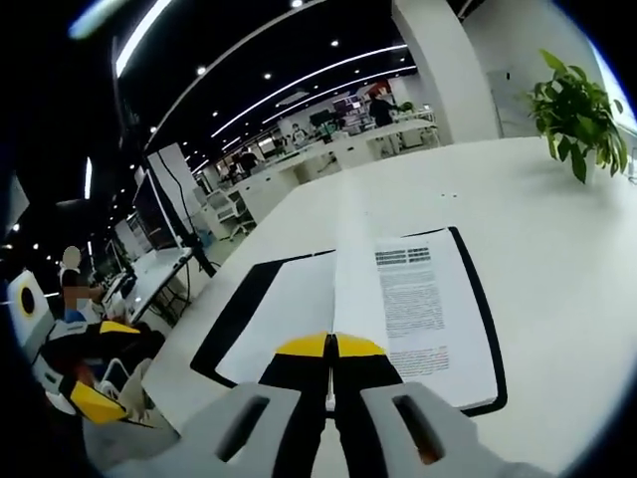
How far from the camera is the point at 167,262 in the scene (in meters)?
0.46

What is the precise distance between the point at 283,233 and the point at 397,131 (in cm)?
205.1

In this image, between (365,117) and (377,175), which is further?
(365,117)

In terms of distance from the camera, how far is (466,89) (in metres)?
1.57

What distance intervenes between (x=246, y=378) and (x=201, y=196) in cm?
396.0

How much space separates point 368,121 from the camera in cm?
408.6

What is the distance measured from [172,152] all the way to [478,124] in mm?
5785

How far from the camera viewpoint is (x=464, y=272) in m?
0.25

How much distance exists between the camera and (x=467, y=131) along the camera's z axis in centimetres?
189.1

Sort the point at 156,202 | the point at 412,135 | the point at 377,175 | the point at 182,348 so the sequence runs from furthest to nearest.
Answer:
the point at 412,135
the point at 377,175
the point at 156,202
the point at 182,348

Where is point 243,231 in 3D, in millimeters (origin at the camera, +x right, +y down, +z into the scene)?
(-1367, -209, 3236)

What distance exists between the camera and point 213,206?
3.06m

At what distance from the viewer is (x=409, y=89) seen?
187.12 inches

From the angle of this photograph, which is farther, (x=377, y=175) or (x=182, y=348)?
(x=377, y=175)

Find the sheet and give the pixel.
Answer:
(350, 261)

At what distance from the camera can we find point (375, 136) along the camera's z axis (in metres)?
2.06

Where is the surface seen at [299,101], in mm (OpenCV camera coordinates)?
(-845, -4292, 5211)

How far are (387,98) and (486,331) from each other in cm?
694.5
